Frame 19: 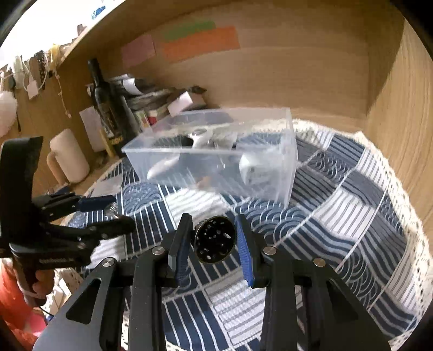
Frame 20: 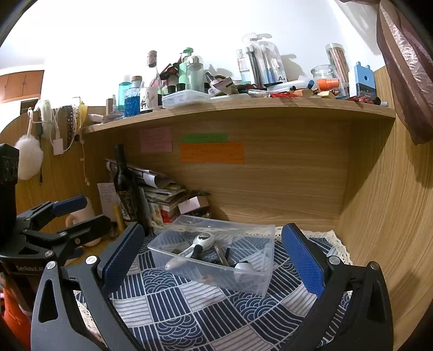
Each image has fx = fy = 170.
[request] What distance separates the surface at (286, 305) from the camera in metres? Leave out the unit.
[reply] 0.220
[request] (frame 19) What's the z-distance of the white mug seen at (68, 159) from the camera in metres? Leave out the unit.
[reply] 0.331
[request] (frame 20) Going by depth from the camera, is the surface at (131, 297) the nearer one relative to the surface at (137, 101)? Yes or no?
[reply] yes
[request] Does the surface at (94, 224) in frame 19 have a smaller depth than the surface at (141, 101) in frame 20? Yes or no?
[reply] yes
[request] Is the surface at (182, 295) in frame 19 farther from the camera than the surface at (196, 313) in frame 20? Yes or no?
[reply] no
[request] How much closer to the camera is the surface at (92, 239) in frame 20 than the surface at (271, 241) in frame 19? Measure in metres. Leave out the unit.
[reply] 0.056
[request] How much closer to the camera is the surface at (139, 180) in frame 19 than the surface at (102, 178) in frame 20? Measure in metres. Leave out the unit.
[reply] 0.200
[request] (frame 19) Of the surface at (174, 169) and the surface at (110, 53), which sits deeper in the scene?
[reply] surface at (110, 53)
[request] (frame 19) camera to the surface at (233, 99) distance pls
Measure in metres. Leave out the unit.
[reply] 0.392
